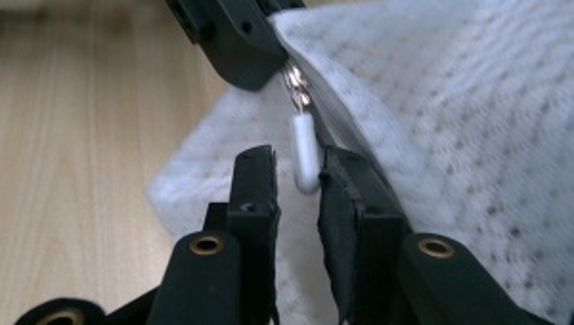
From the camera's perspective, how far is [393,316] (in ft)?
0.24

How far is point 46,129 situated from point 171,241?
9.6cm

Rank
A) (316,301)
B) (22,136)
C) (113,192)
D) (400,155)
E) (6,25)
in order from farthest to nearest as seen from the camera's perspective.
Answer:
(6,25)
(22,136)
(113,192)
(316,301)
(400,155)

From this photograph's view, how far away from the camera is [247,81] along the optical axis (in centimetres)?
11.9

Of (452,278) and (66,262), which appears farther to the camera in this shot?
(66,262)

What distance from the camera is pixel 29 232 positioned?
16.3cm

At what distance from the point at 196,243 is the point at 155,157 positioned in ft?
0.38

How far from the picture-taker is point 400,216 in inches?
2.82

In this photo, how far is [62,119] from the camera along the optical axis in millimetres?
196

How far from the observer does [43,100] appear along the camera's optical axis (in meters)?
0.20

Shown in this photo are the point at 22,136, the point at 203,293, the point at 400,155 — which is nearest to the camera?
the point at 203,293

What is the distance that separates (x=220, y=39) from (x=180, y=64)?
0.343ft

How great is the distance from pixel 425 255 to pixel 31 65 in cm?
23.8

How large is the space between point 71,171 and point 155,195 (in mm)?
49

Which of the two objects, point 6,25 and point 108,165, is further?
point 6,25

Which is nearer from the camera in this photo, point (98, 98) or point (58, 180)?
point (58, 180)

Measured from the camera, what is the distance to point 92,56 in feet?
0.72

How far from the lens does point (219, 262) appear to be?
0.213ft

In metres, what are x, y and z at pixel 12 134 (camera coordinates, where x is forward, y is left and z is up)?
(0.194, 0.136, 0.014)

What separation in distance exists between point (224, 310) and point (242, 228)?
0.064ft

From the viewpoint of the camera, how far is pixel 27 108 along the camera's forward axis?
0.669 feet

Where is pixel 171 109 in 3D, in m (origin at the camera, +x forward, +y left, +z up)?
(0.191, 0.055, 0.025)

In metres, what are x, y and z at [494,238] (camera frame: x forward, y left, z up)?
(0.129, -0.062, -0.022)
